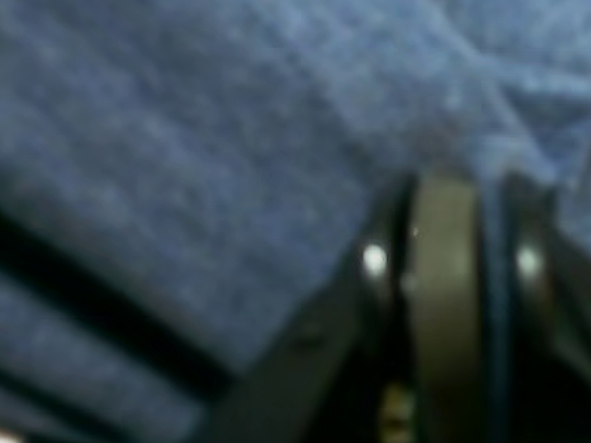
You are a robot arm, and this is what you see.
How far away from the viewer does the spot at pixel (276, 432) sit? ~0.072 m.
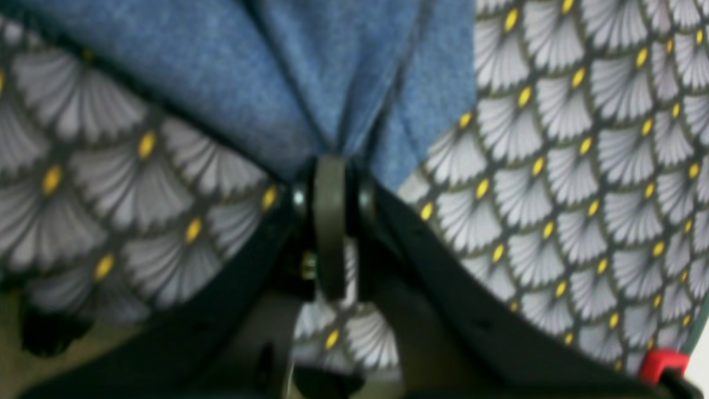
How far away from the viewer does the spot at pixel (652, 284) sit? ~0.172 m.
